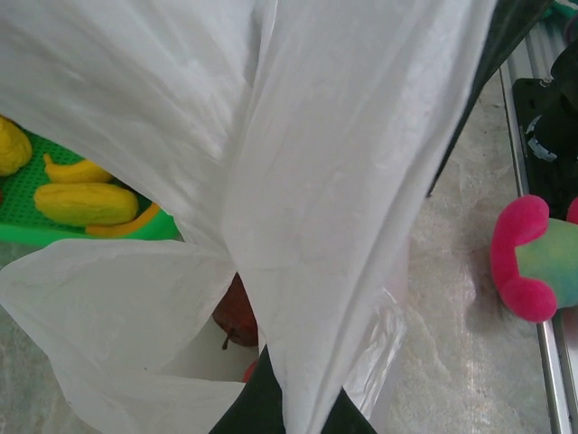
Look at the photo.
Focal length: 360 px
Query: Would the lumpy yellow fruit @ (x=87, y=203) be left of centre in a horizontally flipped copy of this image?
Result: no
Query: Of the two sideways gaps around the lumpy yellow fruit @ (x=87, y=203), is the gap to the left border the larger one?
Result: no
